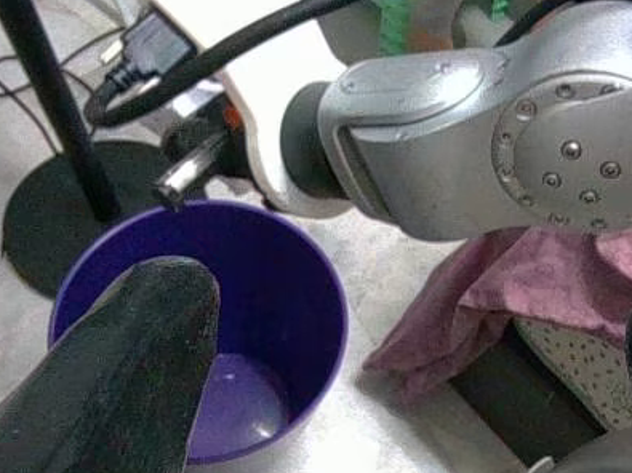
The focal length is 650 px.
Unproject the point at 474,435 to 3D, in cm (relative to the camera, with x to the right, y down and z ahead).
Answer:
(21.7, 27.4, 86.3)

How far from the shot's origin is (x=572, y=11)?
0.17 metres

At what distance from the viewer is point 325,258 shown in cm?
67.4

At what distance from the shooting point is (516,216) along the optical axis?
0.21 metres

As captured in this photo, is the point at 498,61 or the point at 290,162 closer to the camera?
the point at 498,61

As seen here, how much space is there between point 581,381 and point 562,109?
58.2 cm

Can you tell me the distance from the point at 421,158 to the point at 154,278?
0.13 m

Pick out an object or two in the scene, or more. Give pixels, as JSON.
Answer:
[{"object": "bin", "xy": [277, 304]}]

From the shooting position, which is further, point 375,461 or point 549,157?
point 375,461

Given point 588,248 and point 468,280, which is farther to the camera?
point 468,280

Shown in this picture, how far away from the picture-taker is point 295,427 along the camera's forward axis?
59.8cm

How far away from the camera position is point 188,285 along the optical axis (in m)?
0.09

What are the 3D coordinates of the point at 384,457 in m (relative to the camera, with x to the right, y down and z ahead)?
(0.091, 0.292, 0.838)

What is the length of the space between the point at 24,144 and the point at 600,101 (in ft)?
3.38

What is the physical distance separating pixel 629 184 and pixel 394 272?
805mm

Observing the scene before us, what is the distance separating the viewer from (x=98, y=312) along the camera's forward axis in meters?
0.08

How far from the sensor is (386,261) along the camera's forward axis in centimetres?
98.4

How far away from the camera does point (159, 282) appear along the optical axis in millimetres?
89
